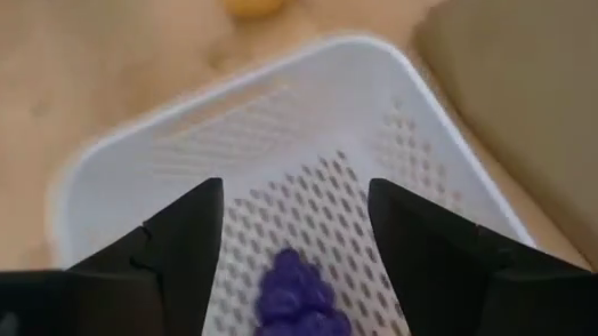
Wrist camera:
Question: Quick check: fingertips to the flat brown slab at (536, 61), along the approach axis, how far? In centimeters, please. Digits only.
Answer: 9.8

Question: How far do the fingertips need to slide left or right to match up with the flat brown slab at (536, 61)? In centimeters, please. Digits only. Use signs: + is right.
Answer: +13.2

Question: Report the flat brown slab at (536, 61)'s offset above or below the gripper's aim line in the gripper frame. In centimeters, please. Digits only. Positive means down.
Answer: -2.6

